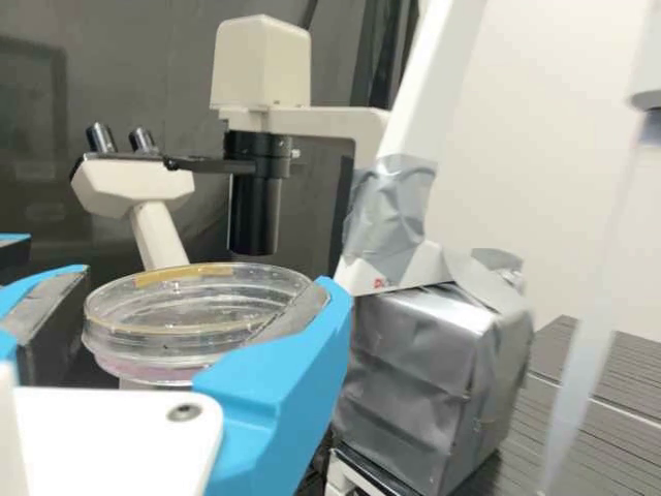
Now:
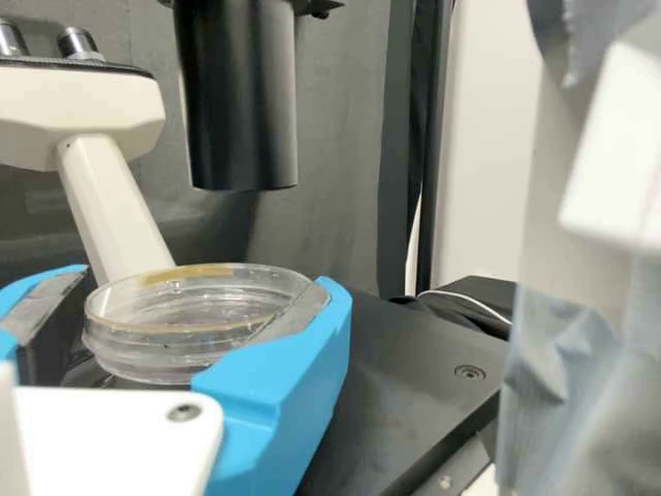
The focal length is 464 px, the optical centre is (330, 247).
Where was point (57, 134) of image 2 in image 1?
[134, 201]
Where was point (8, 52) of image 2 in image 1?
[106, 148]
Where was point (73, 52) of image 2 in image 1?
[141, 146]
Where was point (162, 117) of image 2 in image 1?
[193, 190]
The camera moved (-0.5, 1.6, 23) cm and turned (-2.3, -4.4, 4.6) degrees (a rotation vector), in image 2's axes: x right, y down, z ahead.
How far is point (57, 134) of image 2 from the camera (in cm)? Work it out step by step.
In image 1: (134, 201)
Lens distortion: small
Corrected for the turn = (134, 201) rotated by (2.3, 4.4, -4.6) degrees = (170, 198)
Disparity in x = 170 - 57 = 113 px
Pixels from centre = 170 - 330 = -160 px
Depth = (focal length * move right - pixels from centre * move ahead) / disparity = (464 * (-0.5) - (-160) * 23) / 113 = (-232 - (-3680)) / 113 = 3448 / 113 = 30.5 cm
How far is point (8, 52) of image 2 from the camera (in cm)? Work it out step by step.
In image 1: (106, 148)
Lens distortion: small
Corrected for the turn = (106, 148) rotated by (2.3, 4.4, -4.6) degrees = (139, 149)
Disparity in x = 139 - 8 = 131 px
Pixels from centre = 139 - 330 = -191 px
Depth = (focal length * move right - pixels from centre * move ahead) / disparity = (464 * (-0.5) - (-191) * 23) / 131 = (-232 - (-4393)) / 131 = 4161 / 131 = 31.8 cm
